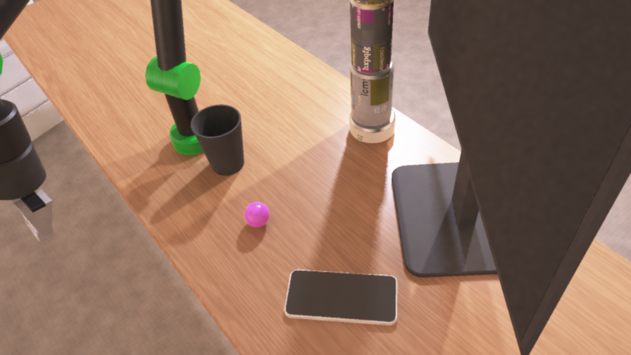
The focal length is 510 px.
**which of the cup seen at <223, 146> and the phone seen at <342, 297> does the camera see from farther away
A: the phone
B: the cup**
B

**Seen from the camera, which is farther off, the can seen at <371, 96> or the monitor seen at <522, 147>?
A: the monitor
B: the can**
B

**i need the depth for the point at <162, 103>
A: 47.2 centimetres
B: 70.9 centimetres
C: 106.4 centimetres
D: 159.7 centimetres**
C

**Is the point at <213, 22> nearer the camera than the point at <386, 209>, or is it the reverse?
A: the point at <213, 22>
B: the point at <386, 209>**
B

